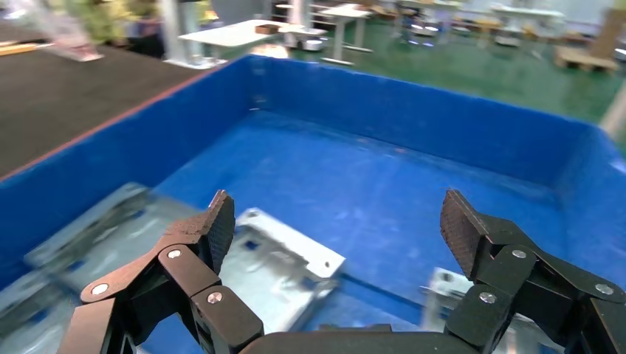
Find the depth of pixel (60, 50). Approximately 43.0 inches
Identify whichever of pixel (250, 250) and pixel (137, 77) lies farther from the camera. Pixel (137, 77)
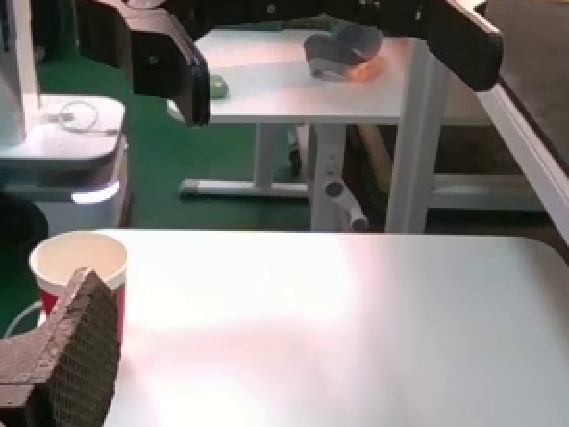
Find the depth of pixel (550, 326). Approximately 33.9 inches
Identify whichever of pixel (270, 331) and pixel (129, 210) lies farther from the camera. Pixel (129, 210)
